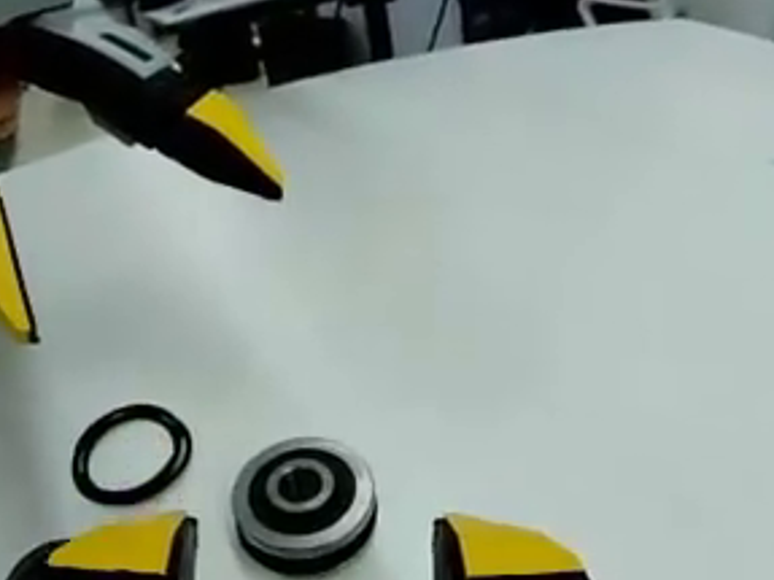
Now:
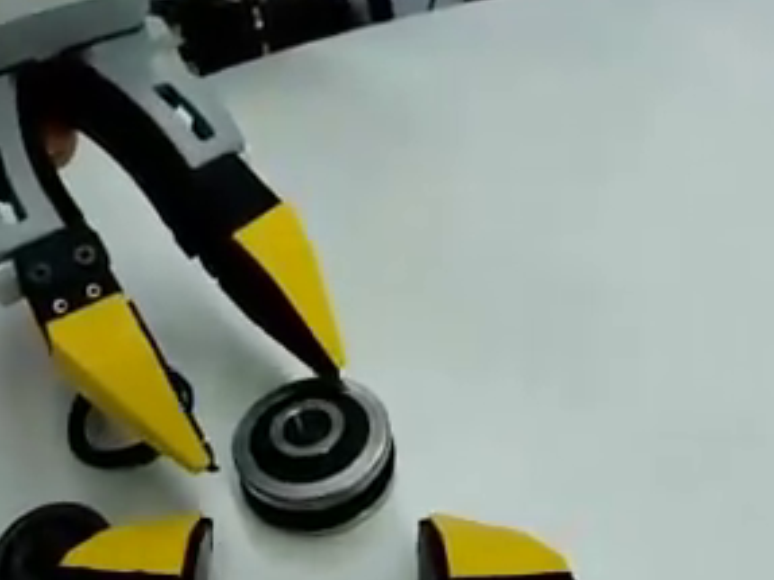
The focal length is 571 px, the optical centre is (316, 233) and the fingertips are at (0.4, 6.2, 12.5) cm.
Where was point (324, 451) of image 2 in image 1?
[315, 508]
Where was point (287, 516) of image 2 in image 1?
[280, 562]
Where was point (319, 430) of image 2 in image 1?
[310, 489]
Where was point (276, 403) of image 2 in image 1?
[271, 459]
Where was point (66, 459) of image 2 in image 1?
[70, 493]
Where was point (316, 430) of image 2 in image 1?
[308, 488]
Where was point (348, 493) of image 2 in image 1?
[335, 545]
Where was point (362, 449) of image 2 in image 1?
[349, 507]
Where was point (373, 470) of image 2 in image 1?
[358, 526]
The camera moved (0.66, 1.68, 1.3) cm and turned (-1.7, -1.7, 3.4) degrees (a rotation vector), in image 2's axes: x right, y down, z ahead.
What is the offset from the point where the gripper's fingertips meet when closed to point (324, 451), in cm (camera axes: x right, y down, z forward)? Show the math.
Same point in image 1: (315, 508)
Lens distortion: too large to triangulate
Estimated depth ≈ 13.4 cm
Right of the camera ≈ 0.2 cm
Down from the camera ≈ 5.4 cm
From the fingertips = (right, down, depth) − fingertips = (0.2, 5.4, 13.4) − (0.4, 6.2, 12.5) = (-0.2, -0.8, 0.9) cm
Between the fingers? maybe
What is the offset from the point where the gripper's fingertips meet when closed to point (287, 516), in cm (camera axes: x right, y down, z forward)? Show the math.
Same point in image 1: (280, 562)
Lens distortion: noticeable, but triangulation still works here
Corrected for the turn = (280, 562) rotated by (1.7, 1.7, -3.4) degrees = (316, 541)
Parallax in x = 316 − 287 = 29 px
Pixels from centre = 316 − 316 = 0 px
Depth = (focal length × move right − pixels from centre × move ahead) ÷ parallax = (571 × 0.66 − 0 × 1.3) ÷ 29 = (376.86 − 0) ÷ 29 = 376.86 ÷ 29 = 13.0 cm
Right of the camera ≈ -0.7 cm
Down from the camera ≈ 7.0 cm
From the fingertips = (right, down, depth) − fingertips = (-0.7, 7.0, 13.0) − (0.4, 6.2, 12.5) = (-1.1, 0.8, 0.5) cm
Between the fingers? yes
